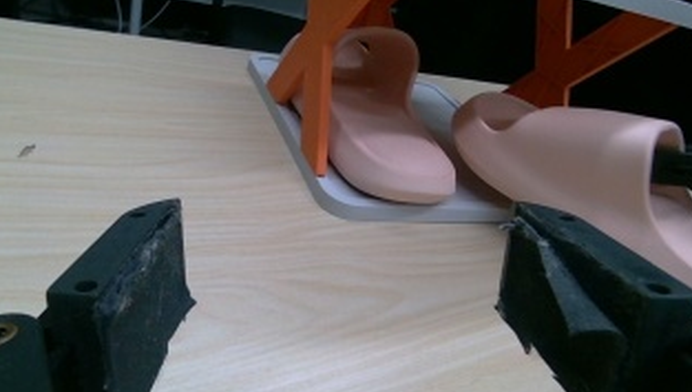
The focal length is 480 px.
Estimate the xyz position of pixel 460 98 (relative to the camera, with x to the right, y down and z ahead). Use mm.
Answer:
(144, -123, 627)

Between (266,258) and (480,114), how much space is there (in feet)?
0.693

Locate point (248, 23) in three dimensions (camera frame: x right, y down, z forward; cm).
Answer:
(-26.3, -46.3, 128.3)

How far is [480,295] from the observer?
11.88 inches

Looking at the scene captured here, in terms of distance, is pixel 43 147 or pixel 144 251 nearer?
pixel 144 251

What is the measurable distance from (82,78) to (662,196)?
44.7 centimetres

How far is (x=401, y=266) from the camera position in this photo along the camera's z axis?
0.300m

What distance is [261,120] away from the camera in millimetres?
399

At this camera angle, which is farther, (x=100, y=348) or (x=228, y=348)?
(x=228, y=348)

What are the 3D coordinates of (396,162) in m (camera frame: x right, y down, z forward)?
(0.033, -0.022, 0.326)

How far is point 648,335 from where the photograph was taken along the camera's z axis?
0.070 meters

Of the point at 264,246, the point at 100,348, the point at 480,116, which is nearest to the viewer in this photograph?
the point at 100,348

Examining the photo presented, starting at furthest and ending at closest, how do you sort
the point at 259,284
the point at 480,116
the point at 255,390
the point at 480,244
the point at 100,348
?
the point at 480,116, the point at 480,244, the point at 259,284, the point at 255,390, the point at 100,348

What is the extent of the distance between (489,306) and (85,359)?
10.42 inches

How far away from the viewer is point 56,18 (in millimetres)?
1847

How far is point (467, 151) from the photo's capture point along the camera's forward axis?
1.255 ft

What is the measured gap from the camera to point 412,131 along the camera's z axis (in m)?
0.370

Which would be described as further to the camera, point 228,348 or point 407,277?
point 407,277

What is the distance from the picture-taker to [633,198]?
0.317m

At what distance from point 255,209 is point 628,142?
238mm

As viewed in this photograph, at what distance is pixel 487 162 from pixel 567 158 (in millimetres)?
55

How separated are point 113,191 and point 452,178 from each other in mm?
224

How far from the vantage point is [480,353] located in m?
0.259
